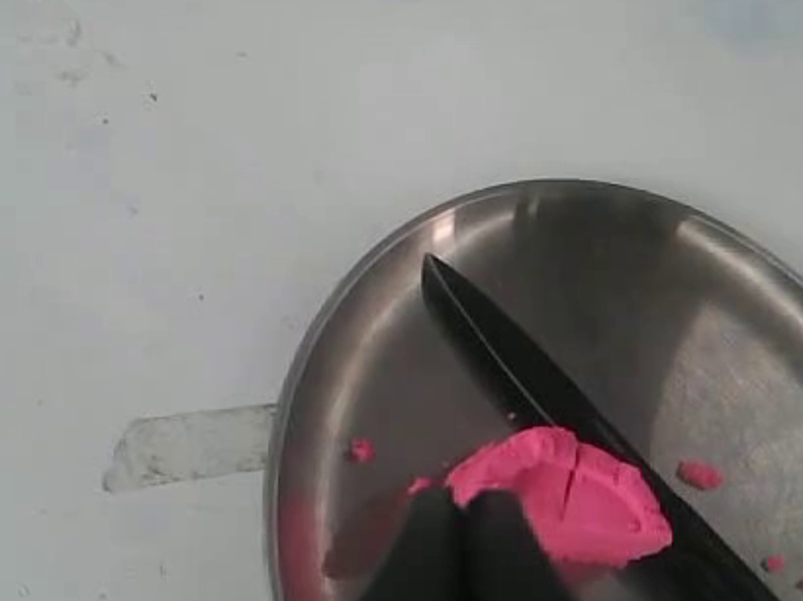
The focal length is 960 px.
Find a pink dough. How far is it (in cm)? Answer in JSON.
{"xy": [592, 511], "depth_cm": 28.9}
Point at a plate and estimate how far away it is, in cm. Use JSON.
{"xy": [704, 347], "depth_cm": 37.1}
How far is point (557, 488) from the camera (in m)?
0.288
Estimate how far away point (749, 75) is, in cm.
46.4
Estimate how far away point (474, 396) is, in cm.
32.5
